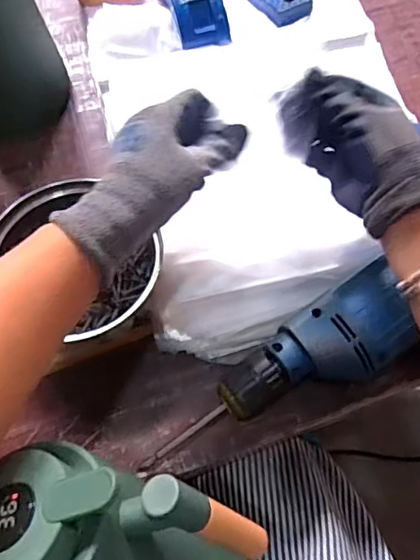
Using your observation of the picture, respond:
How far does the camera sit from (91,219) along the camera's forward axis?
1.089 ft

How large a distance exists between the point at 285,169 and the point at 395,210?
187 millimetres

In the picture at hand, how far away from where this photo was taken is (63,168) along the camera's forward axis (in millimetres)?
576

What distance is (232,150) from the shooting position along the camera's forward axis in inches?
15.90

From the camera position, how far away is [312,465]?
54.1 centimetres

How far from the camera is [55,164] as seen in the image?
579 millimetres

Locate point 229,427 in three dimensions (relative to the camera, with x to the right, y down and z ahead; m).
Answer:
(0.018, 0.125, 0.468)

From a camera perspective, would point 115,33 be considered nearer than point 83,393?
No

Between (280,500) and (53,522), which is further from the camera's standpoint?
(280,500)

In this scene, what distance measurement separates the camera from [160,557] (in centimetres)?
34.3

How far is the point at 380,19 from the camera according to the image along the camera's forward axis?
66.7 cm

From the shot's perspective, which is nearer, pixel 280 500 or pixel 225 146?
pixel 225 146

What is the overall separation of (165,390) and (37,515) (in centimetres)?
19.1

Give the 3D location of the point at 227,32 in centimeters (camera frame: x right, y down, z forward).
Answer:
(2.0, -28.6, 60.8)

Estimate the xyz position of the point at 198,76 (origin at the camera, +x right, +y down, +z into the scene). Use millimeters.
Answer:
(-13, -226, 587)

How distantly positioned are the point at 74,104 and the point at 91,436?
14.38 inches

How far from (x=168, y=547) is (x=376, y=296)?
245mm

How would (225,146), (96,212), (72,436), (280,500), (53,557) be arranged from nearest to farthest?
1. (53,557)
2. (96,212)
3. (225,146)
4. (72,436)
5. (280,500)

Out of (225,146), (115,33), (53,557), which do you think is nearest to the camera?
(53,557)

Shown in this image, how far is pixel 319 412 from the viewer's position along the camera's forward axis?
0.480 meters

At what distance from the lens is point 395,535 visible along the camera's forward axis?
1066 mm

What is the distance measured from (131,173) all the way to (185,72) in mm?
284

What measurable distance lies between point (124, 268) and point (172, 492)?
0.225 metres
